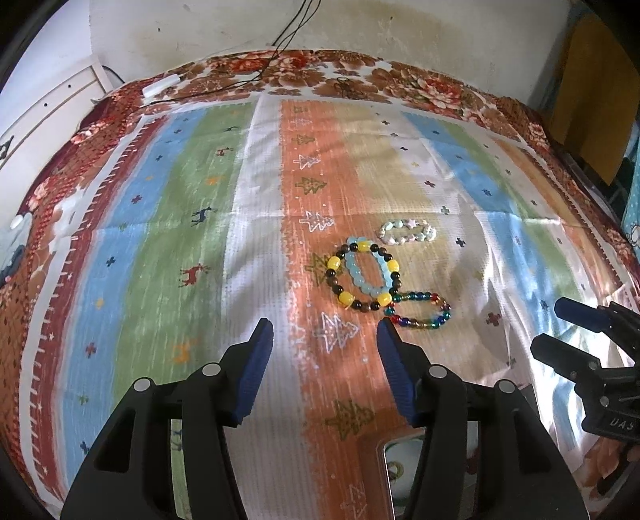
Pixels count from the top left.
I want to know how far the point at <338, 456> is from the point at <182, 293>.
1. 0.393m 2. 1.357m 3. 0.730m 4. 0.212m
4
Depth reading at the point at <283, 345>?
1. 0.206m 2. 0.388m
1
How far does the point at <182, 293> lie from the point of view of this shot?
1. 0.480m 2. 0.220m
2
Is the point at <242, 341> farther from the camera than the point at <338, 456>, or is it the other way around?
1. the point at <242, 341> 2. the point at <338, 456>
1
What's the distance from my viewpoint to the point at <294, 198>?
1. 0.889m 2. 0.187m 3. 0.314m 4. 0.529m
3
distance from camera to the point at <310, 383>?
1. 0.628m 2. 0.191m 3. 0.346m 4. 0.105m
2
Distance between the point at <310, 383> and the point at <376, 396> please
1. 0.101m 2. 0.059m
2
Is the point at <376, 396> less than 0.3m away from where the picture was taken?
1. No 2. Yes
2
